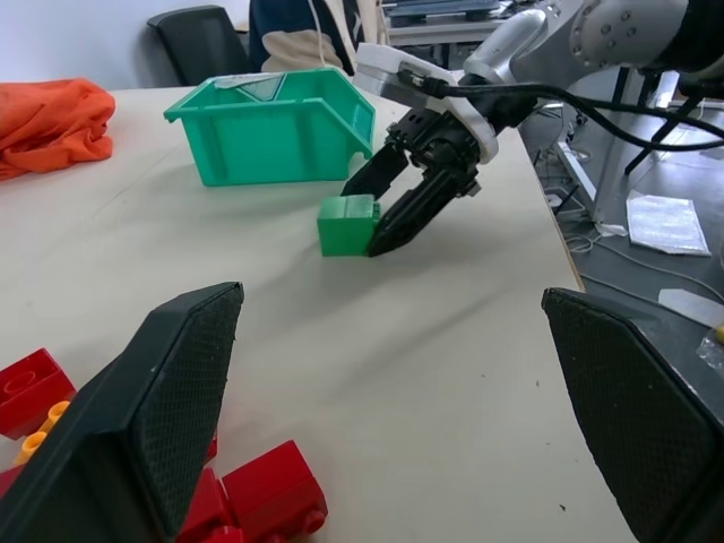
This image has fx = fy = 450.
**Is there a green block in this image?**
yes

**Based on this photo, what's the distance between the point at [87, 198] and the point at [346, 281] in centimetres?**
32.9

